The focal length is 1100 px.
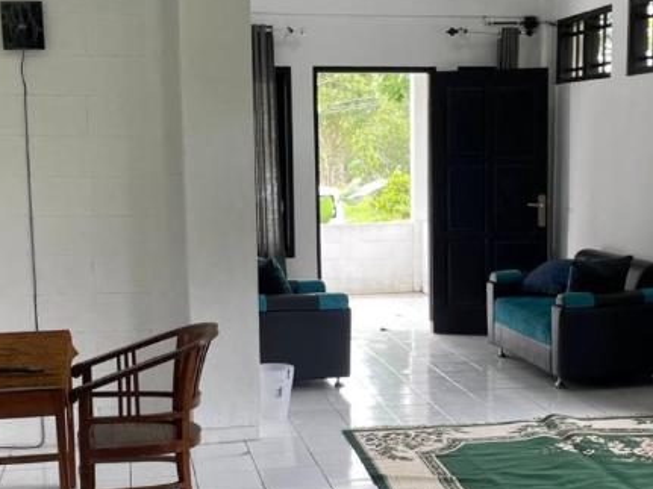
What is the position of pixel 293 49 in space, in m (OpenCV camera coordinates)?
(-0.25, -1.49, 8.53)

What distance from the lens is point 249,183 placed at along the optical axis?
5403 millimetres

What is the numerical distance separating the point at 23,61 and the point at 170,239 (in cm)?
109

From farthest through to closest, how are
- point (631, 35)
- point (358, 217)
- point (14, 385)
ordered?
point (358, 217) > point (631, 35) > point (14, 385)

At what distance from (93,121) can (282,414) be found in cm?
178

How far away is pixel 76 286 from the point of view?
5440 millimetres

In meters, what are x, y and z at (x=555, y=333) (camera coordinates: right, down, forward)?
(1.38, 0.54, 6.54)

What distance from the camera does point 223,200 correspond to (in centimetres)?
539

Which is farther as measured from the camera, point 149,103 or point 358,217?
point 358,217

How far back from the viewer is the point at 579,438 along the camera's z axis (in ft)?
17.6

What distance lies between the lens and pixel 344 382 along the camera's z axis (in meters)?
6.86

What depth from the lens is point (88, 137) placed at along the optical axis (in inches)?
212

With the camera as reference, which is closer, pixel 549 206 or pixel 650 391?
pixel 650 391

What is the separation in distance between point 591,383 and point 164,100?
3.14 metres

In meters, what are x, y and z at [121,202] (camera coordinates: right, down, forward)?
(-1.00, -0.20, 5.45)

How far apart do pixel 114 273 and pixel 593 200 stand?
12.9 ft

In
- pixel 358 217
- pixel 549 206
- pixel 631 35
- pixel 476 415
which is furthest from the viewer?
pixel 358 217

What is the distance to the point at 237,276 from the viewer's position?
214 inches

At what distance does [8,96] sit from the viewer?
209 inches

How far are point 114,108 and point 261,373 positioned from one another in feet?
4.97

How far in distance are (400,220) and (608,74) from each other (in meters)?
4.00

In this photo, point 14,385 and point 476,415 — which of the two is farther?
point 476,415

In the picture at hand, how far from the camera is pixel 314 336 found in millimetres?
6587
